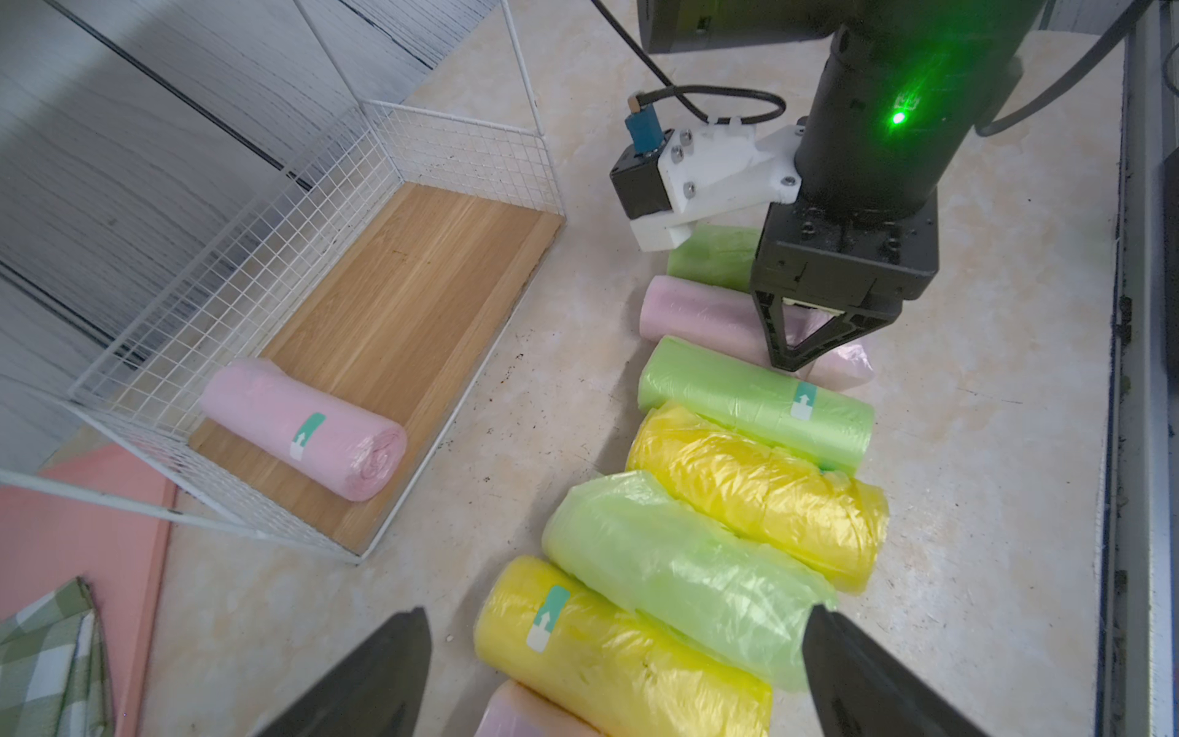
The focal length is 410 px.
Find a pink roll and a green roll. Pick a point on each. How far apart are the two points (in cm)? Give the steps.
Pink roll: pixel (329, 438), depth: about 24.3 cm
Green roll: pixel (780, 410), depth: about 22.4 cm
Offset across the image: about 25.8 cm
Depth offset = 24.3 - 22.4 = 1.9 cm
Total distance = sqrt(offset across the image^2 + depth offset^2) = sqrt(25.8^2 + 1.9^2) = 25.9 cm
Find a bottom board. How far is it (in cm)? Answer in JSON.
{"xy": [387, 339], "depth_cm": 33.1}
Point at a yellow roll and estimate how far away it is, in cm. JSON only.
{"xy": [820, 515], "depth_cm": 19.7}
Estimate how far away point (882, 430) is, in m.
0.26
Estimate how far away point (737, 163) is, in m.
0.19
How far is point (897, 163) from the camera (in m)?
0.15
